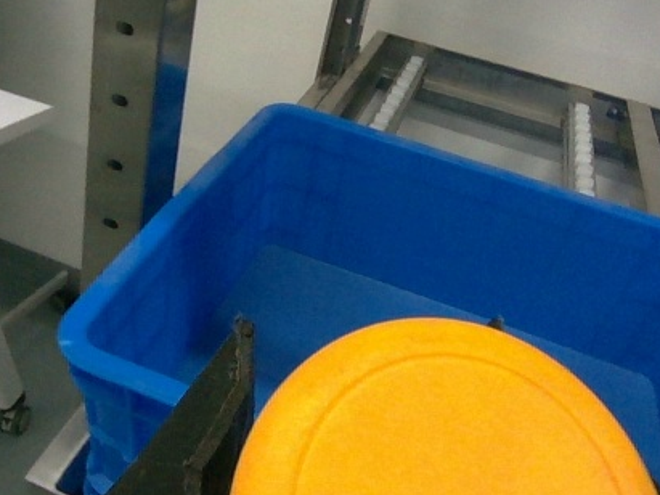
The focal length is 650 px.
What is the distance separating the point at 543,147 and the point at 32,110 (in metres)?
0.865

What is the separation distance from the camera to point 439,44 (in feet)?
3.748

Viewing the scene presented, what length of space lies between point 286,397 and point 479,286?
57.2 centimetres

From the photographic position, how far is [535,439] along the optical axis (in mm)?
66

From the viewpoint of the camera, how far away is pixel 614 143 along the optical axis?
1064 mm

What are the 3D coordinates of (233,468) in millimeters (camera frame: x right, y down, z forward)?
(-10, 24, 71)

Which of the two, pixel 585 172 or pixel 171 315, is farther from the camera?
pixel 585 172

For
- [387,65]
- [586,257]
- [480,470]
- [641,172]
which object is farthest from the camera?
[387,65]

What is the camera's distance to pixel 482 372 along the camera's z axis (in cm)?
6.9

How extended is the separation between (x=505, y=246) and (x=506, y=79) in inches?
24.93

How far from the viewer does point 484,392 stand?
0.068 meters

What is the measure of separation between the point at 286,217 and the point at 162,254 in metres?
0.227

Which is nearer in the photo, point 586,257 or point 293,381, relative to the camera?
point 293,381

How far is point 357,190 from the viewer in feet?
1.964

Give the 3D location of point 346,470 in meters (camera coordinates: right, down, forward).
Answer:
(0.001, 0.021, 0.063)

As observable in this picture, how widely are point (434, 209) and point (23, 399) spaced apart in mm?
1113

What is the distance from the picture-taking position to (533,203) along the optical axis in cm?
55.6

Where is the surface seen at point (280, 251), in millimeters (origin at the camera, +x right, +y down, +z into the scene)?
(-51, 4, 651)

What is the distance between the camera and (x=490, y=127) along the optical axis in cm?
116.8

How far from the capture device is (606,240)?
55.9 centimetres

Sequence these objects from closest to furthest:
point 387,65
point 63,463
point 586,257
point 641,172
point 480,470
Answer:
point 480,470 < point 63,463 < point 586,257 < point 641,172 < point 387,65

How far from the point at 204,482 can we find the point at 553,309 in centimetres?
59.1

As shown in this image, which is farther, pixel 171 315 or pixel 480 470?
pixel 171 315
